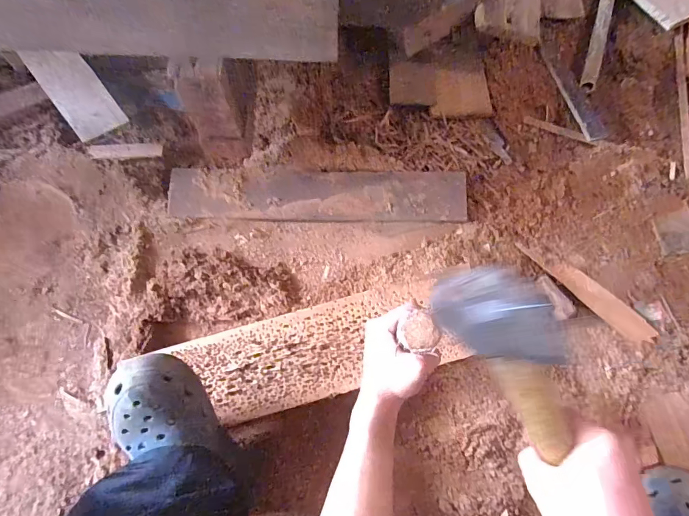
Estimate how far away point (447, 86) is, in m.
0.74
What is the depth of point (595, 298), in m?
0.66
